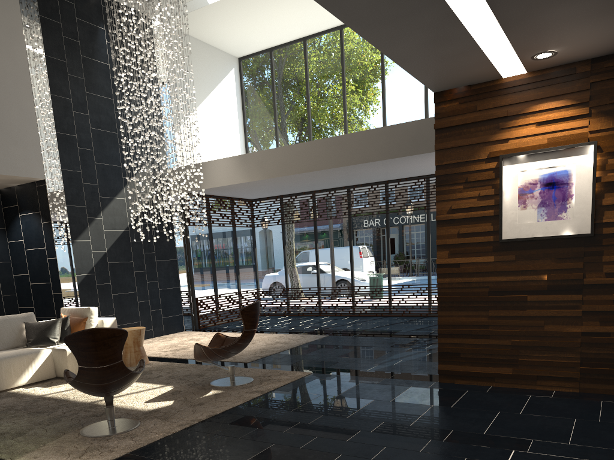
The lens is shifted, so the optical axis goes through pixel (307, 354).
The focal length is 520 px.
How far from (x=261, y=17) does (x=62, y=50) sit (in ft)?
12.7

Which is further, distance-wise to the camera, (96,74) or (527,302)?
(96,74)

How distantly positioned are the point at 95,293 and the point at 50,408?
4071 mm

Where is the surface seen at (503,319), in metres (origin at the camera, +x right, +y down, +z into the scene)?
(1.87, -0.33, 4.92)

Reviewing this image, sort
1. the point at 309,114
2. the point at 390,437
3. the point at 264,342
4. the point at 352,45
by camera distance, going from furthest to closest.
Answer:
the point at 309,114 → the point at 352,45 → the point at 264,342 → the point at 390,437

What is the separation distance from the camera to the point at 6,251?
882 cm

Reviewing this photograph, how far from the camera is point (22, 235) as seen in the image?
8588mm

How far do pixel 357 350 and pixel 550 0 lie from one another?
4.86m

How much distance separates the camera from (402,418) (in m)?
4.26

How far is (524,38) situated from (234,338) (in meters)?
3.99

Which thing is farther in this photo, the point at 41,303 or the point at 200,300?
the point at 200,300

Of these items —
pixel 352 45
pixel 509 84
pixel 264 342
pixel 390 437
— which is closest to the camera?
pixel 390 437

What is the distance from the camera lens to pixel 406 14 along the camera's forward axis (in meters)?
3.21

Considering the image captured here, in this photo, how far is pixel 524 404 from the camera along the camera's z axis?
14.6 feet

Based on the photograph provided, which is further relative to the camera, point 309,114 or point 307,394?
point 309,114

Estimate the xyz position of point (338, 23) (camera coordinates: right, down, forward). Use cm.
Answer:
(63, -665, 1040)

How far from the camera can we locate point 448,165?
16.1 feet

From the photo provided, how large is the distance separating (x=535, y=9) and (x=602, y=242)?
1.98m

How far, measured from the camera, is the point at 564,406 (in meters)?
4.31

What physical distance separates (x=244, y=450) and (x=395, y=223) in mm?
8038

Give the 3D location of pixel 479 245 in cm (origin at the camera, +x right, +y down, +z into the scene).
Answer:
(164, -103, 490)

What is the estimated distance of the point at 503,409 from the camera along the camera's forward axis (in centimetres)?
435

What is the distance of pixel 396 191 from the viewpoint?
10.6 m
